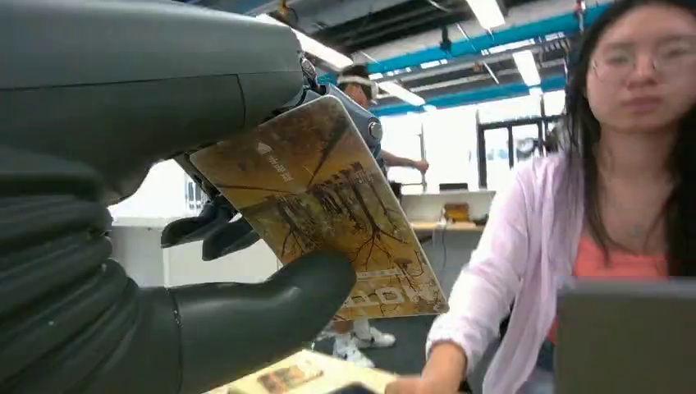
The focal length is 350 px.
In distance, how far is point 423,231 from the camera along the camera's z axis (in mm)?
2664

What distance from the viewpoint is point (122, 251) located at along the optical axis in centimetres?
94.6
